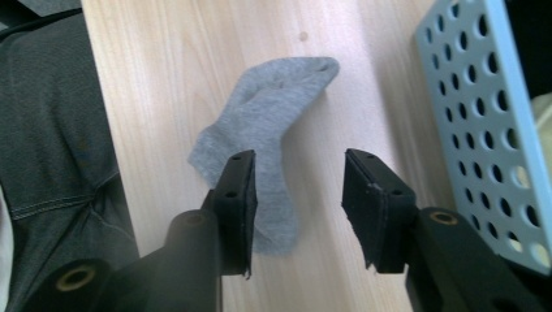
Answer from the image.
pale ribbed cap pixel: can't see any pale ribbed cap
